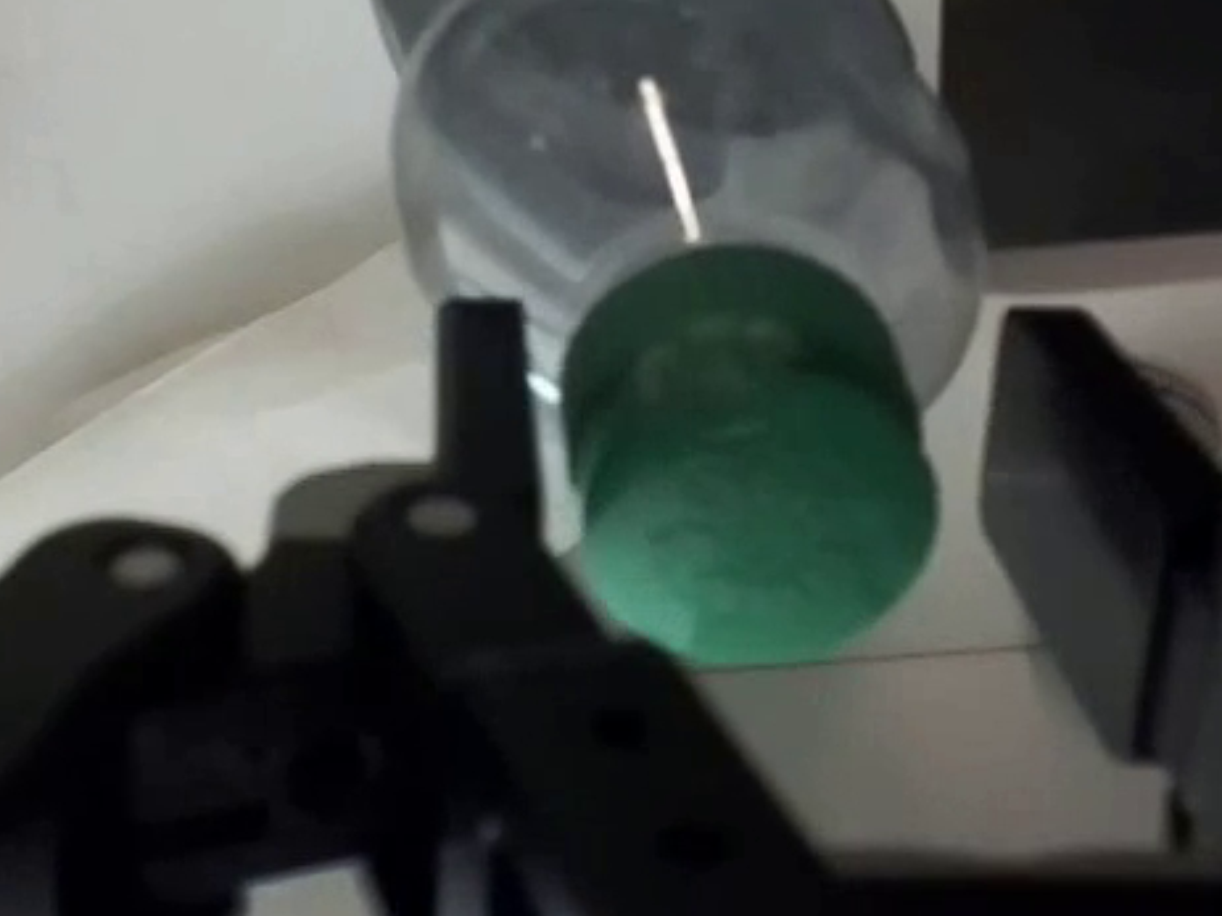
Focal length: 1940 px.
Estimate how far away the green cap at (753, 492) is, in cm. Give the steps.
Actual size ≈ 3.4 cm
Endpoints: (724, 247), (774, 661)
Apparent size = sqrt((774 - 724)^2 + (661 - 247)^2) = 417 px
Depth = focal length * actual size / apparent size = 1940 * 3.4 / 417 = 15.8 cm
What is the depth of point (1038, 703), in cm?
44.2
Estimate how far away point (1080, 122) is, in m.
0.49
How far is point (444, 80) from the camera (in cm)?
19.4
